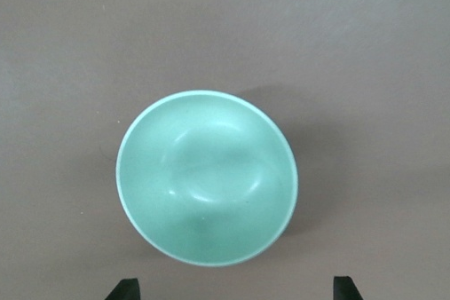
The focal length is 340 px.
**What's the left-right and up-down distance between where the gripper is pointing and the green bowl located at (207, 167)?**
Left by 3.2 cm; up by 3.9 cm.

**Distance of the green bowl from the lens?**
28.7 cm.

